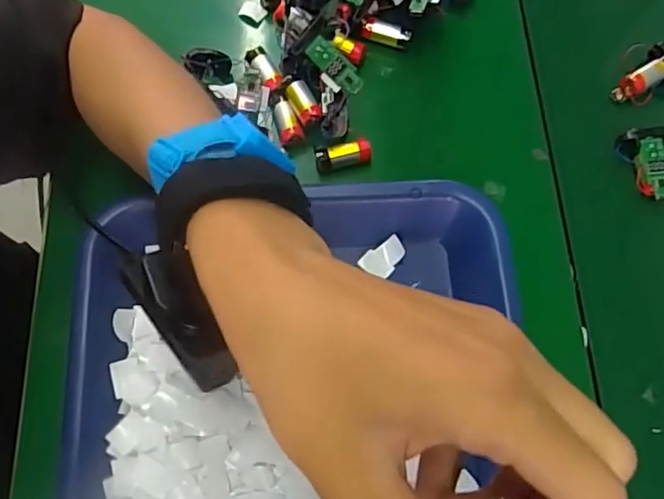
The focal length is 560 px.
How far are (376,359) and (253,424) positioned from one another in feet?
0.605

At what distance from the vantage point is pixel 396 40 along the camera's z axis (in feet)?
1.342

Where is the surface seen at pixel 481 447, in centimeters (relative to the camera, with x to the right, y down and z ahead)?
(3.9, 5.1, 14.6)

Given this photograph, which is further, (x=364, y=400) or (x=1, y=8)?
(x=1, y=8)

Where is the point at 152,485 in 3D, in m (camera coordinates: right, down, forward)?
(-0.097, 0.127, 0.300)

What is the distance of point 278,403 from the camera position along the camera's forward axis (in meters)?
0.166

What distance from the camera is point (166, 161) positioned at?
0.221 meters

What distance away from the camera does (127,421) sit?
0.309 m

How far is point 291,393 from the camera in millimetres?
163

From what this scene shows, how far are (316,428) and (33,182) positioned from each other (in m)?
0.308

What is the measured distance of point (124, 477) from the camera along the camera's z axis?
0.987 feet

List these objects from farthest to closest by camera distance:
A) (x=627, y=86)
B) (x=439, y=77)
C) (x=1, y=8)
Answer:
1. (x=439, y=77)
2. (x=627, y=86)
3. (x=1, y=8)

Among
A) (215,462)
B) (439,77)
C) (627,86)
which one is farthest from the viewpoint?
(439,77)

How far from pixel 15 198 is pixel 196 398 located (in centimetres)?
17.7

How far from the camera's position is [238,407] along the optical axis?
0.318 metres

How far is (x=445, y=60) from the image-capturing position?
0.465m

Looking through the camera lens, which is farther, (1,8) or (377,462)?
(1,8)

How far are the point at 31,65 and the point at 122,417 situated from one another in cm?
19.0

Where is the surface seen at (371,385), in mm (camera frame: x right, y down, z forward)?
(11, 38, 155)

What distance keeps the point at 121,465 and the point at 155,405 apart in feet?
0.115

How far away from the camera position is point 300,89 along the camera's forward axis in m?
0.375

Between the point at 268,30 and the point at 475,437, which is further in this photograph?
the point at 268,30

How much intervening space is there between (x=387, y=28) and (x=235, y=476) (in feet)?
1.037
